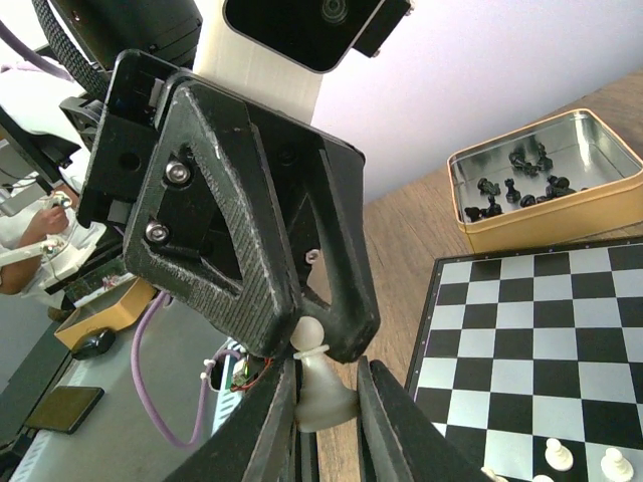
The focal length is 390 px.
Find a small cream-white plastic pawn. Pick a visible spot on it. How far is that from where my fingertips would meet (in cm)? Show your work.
Where the fingertips would meet: at (326, 382), depth ≈ 9.5 cm
Small cream-white plastic pawn: at (319, 394), depth ≈ 8.4 cm
Ahead = object depth − fingertip depth = 8.4 − 9.5 = -1.1 cm
Right of the fingertips ≈ -0.1 cm
Down from the fingertips ≈ -0.2 cm
Total distance = √(ahead² + right² + down²) = √((-1.1)² + (-0.1)² + (-0.2)²) = 1.1 cm
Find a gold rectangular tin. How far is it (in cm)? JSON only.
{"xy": [548, 216], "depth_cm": 40.5}
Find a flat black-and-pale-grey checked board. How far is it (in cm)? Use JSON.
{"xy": [522, 321], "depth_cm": 35.4}
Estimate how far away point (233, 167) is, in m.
0.098
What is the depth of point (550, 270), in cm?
38.2
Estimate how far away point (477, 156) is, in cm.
56.7
